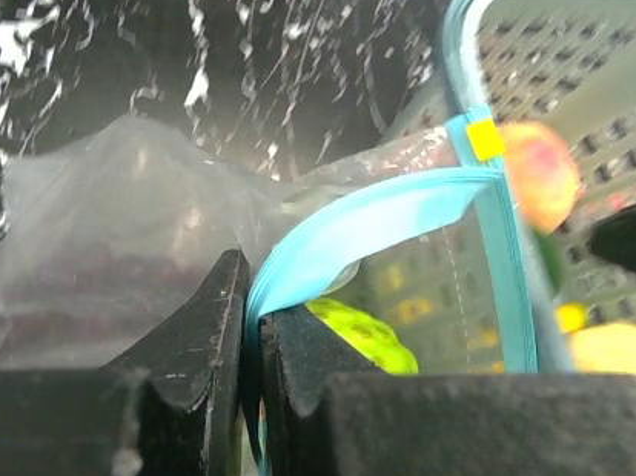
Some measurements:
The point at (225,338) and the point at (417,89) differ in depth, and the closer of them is the point at (225,338).
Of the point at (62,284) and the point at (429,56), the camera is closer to the point at (62,284).
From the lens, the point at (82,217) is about 23 cm away.
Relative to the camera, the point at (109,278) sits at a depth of 22 cm.
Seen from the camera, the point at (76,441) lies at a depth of 3 cm.
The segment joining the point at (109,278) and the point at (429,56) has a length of 37 cm.
